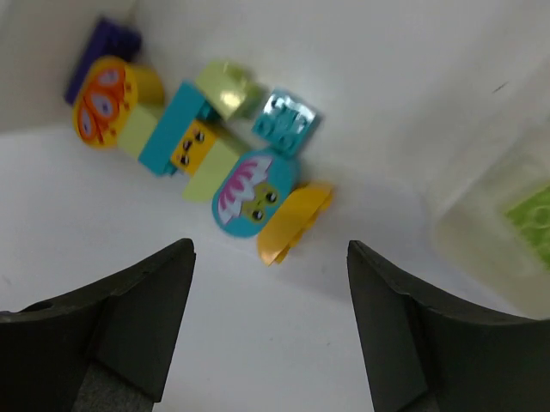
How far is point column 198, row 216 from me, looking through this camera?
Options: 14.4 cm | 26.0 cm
26.0 cm
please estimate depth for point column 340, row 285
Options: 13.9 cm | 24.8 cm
24.8 cm
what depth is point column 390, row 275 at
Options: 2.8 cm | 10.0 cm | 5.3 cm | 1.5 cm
10.0 cm
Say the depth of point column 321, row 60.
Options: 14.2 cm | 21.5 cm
21.5 cm
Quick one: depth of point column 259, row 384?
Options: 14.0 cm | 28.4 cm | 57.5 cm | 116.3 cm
28.4 cm
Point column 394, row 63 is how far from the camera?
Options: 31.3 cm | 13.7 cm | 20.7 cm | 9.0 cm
20.7 cm
